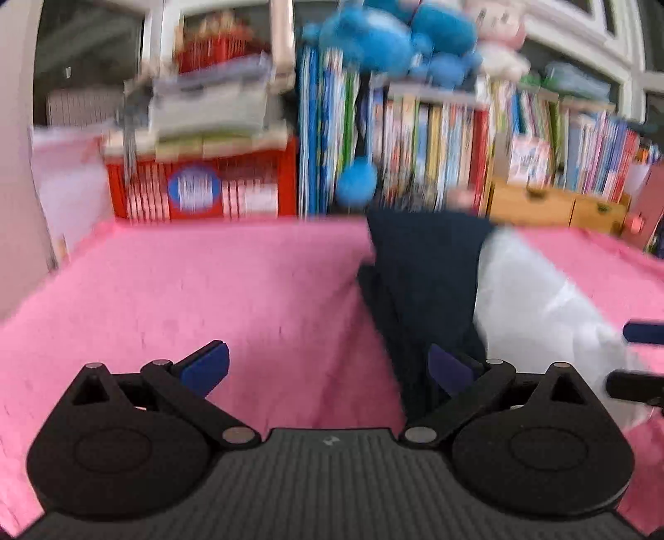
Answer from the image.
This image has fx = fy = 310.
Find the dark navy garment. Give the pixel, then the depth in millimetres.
(423, 283), 208 millimeters
